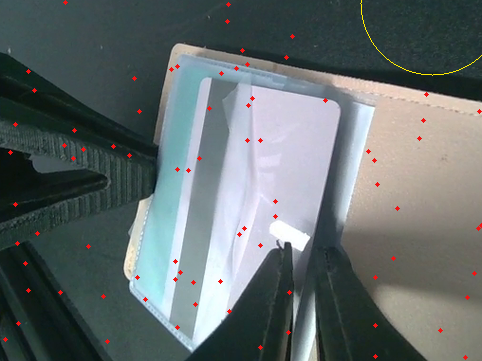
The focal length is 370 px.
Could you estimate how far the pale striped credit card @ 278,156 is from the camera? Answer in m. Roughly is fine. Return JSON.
{"result_m": 0.10}
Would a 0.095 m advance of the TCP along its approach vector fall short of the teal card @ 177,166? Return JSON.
{"result": false}
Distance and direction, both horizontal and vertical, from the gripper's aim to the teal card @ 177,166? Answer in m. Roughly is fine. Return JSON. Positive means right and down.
{"right_m": -0.04, "down_m": -0.01}
